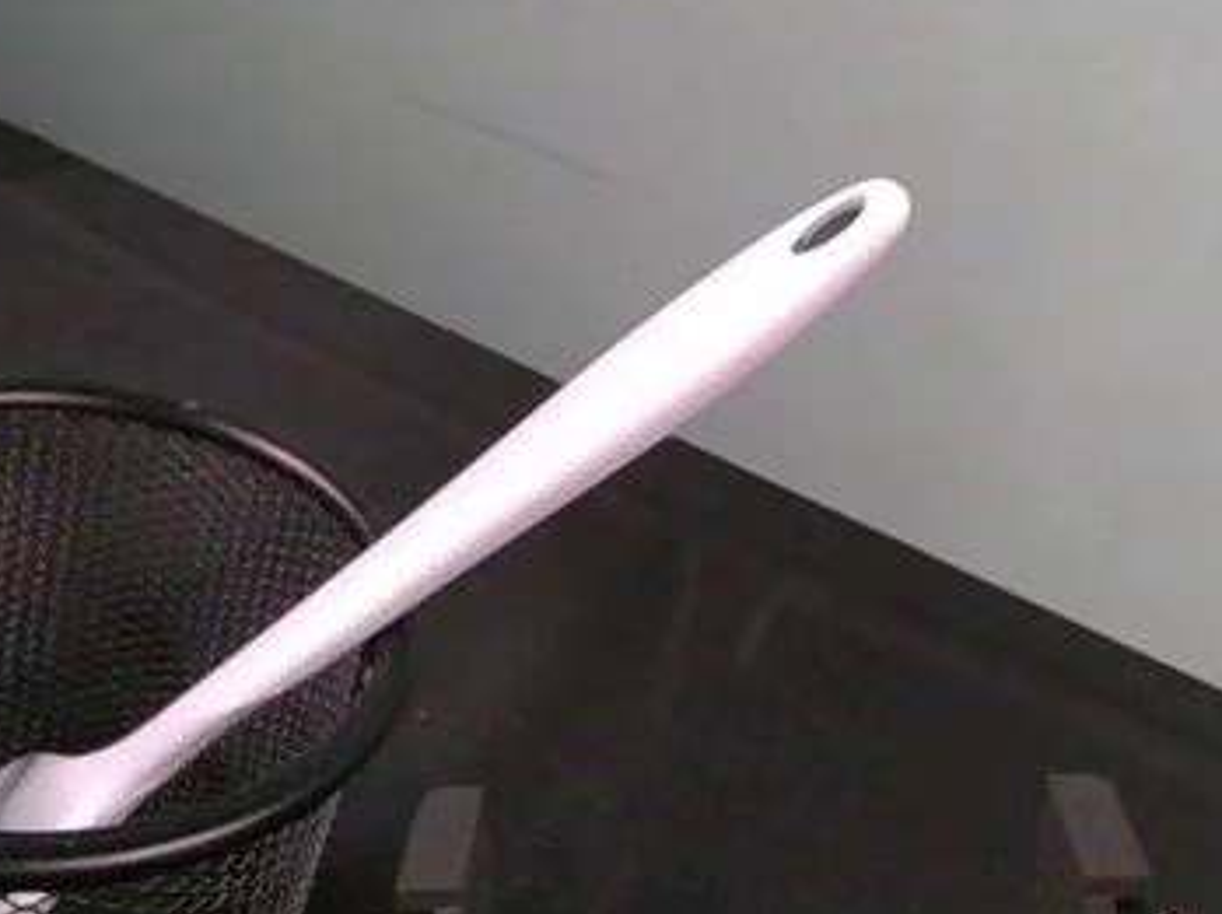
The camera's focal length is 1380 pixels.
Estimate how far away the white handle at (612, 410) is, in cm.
17.9
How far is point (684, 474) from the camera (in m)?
0.42
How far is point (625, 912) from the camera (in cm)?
28.4
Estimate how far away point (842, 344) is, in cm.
74.9
